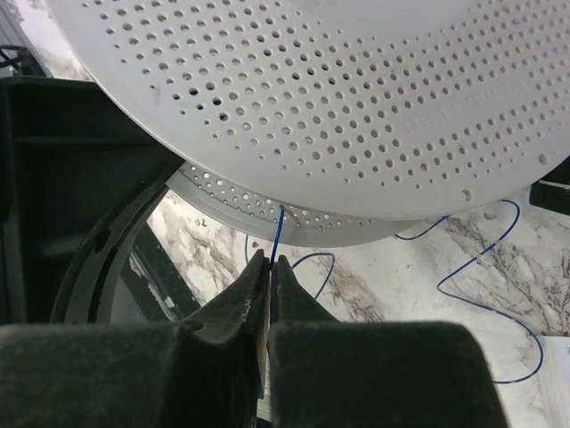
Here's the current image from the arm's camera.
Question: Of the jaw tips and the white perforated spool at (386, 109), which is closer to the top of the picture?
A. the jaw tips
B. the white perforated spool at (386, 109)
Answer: B

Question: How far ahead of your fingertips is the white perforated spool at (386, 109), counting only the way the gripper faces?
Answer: 15 mm

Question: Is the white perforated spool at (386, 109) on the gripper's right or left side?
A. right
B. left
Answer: A

